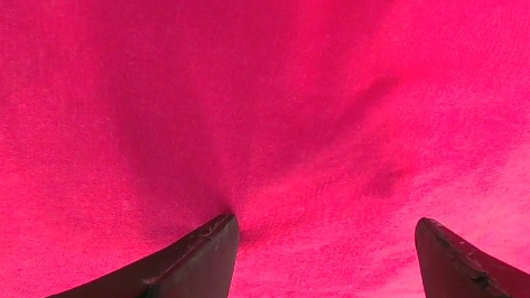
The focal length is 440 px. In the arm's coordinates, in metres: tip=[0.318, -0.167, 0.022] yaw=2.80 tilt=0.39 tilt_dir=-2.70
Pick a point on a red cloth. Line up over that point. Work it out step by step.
Red cloth: pixel (336, 71)
Going straight down, the gripper lands at: (317, 212)
Error right in the image ≈ 0.005 m
Error up in the image ≈ 0.053 m
Image right, in the arm's axes = (cos(yaw), sin(yaw)) = (cos(2.80), sin(2.80)) = (-0.942, 0.335)
Image up, in the arm's axes = (-sin(yaw), cos(yaw)) = (-0.335, -0.942)
Move = error right * image right + error up * image up = 0.005 * (-0.942, 0.335) + 0.053 * (-0.335, -0.942) = (-0.022, -0.048) m
Target = tip + move = (0.318, -0.167) + (-0.022, -0.048) = (0.296, -0.215) m
Length of the move = sqrt((-0.022)^2 + (-0.048)^2) = 0.053 m
Already lined up (within 0.02 m)? 0.053 >= 0.02, so no
